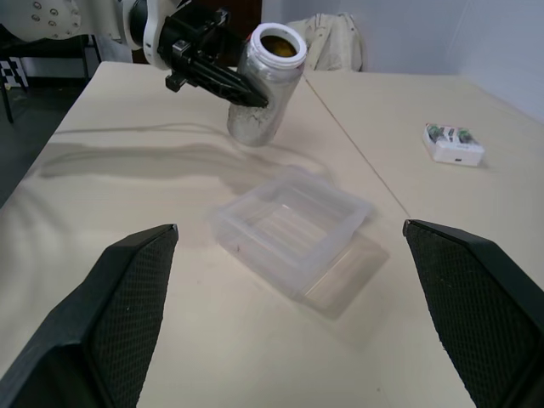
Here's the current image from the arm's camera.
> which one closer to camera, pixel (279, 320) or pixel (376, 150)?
It looks like pixel (279, 320) is nearer.
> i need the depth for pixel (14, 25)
Looks like 27.9 centimetres.
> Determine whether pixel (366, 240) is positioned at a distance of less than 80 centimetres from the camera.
yes
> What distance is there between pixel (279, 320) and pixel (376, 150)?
Roughly 31.0 centimetres.
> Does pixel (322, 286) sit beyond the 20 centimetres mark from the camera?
yes
